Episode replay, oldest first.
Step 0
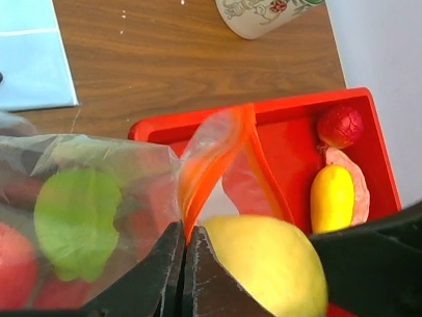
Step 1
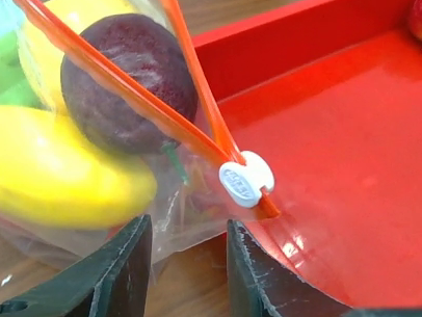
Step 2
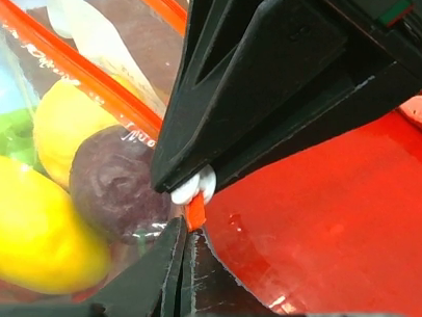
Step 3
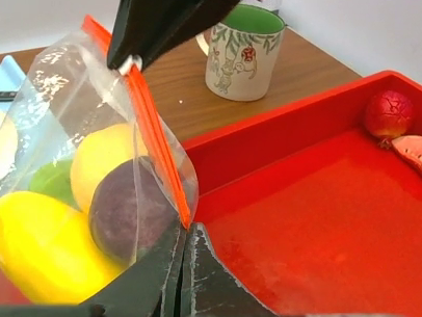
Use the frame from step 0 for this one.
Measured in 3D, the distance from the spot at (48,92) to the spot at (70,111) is 0.026 meters.
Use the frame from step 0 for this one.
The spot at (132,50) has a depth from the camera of 0.443 meters.
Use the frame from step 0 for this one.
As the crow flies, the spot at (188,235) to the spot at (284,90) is 0.507 meters.
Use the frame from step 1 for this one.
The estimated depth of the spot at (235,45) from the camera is 0.354 meters.
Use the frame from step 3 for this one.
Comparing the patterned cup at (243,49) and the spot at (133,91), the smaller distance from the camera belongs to the spot at (133,91).
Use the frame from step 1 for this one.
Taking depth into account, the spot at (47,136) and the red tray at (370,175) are 0.283 meters apart.
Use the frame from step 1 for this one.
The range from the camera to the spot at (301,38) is 0.404 meters.
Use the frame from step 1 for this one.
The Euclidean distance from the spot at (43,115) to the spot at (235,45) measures 0.202 meters.
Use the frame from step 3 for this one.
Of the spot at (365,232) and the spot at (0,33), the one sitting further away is the spot at (0,33).
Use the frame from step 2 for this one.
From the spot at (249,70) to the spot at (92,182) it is 0.081 meters.
